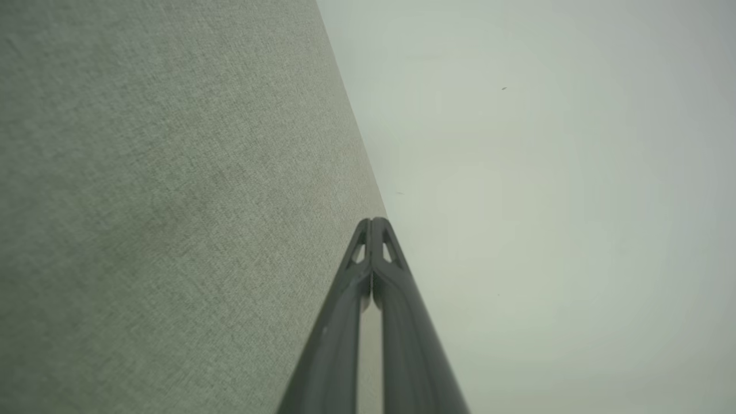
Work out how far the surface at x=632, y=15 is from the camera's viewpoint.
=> 0.37 metres
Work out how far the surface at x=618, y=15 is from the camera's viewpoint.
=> 0.37 metres
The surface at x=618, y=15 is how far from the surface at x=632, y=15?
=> 0.02 metres
